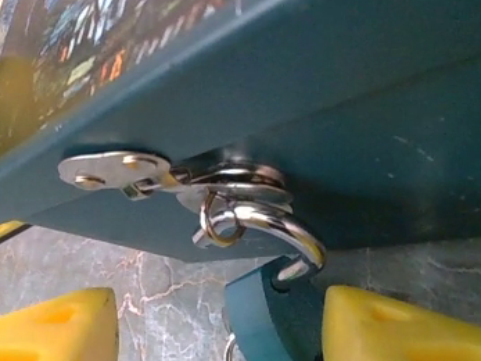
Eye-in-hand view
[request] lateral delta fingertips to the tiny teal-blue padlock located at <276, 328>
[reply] Right: 11 mm.
